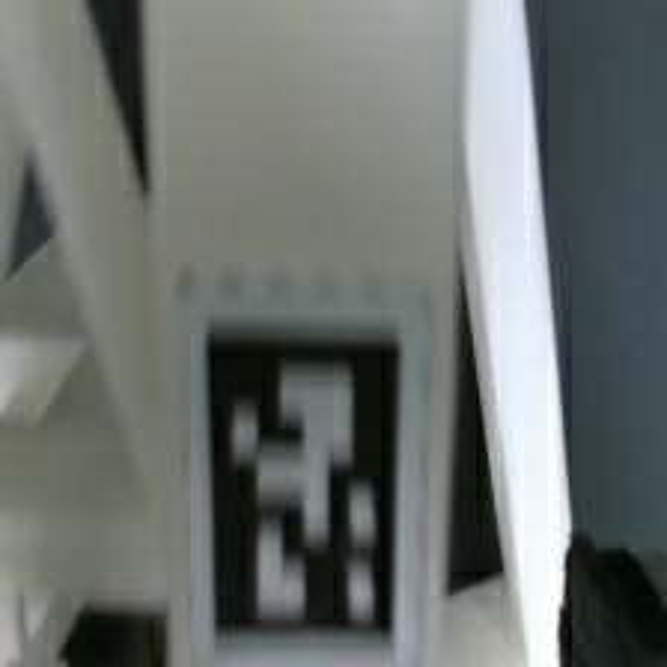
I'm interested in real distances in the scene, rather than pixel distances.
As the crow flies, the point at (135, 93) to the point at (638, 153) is 17.9cm.
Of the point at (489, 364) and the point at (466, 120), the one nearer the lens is the point at (466, 120).
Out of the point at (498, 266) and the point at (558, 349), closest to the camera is the point at (498, 266).
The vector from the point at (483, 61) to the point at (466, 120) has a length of 1.0cm.
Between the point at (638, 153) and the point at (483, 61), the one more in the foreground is the point at (483, 61).
